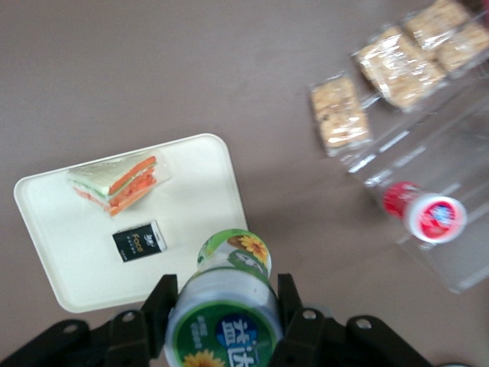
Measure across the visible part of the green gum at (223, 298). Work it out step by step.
Real size ≈ 4.4 cm
Endpoints: (178, 298), (276, 298)
Apparent size = 276 - 178 = 98 px
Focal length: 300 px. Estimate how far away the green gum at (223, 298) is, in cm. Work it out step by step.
Distance = focal length × real size / apparent size = 300 × 4.4 / 98 = 13.5 cm
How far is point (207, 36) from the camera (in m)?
0.45
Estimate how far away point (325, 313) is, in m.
0.54
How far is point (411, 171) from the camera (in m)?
0.48
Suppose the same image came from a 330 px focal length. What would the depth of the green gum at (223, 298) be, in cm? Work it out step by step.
Distance = focal length × real size / apparent size = 330 × 4.4 / 98 = 14.8 cm
